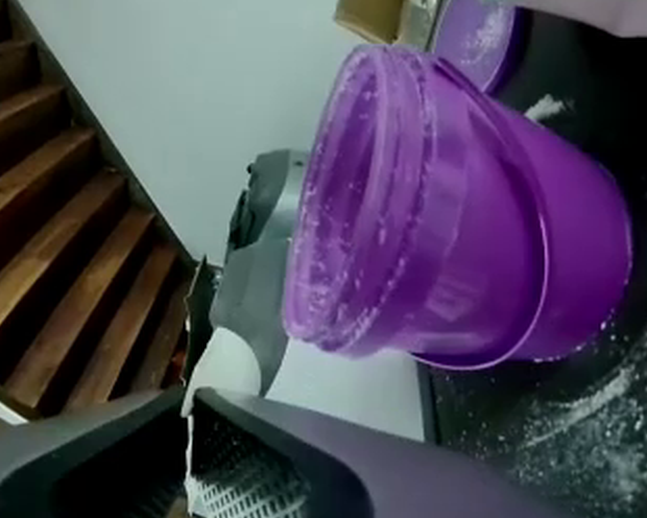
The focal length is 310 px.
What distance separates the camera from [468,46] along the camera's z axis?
0.311m

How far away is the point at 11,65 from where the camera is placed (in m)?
0.739

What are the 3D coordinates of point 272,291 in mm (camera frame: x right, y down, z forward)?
(-83, 55, 531)

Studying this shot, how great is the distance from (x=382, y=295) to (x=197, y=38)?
4.729ft

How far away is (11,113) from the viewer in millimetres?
725

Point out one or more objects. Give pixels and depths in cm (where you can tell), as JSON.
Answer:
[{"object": "small white scoop", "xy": [220, 364]}, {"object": "purple bucket", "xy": [464, 232], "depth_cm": 12.0}]

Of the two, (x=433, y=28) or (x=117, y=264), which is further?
(x=117, y=264)

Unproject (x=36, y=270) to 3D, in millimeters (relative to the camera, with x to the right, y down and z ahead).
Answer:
(-992, 60, 807)

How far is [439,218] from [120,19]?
5.144 feet

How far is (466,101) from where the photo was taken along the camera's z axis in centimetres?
11.3

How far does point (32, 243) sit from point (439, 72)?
1355 millimetres

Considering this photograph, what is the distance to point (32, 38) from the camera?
2.639 ft

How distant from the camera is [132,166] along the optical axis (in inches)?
53.89

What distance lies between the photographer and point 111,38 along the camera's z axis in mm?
980

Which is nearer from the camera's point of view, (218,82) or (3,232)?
(3,232)

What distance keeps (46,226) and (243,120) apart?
1000 millimetres

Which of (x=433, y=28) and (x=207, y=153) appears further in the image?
(x=207, y=153)

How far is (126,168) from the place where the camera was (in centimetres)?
134.9
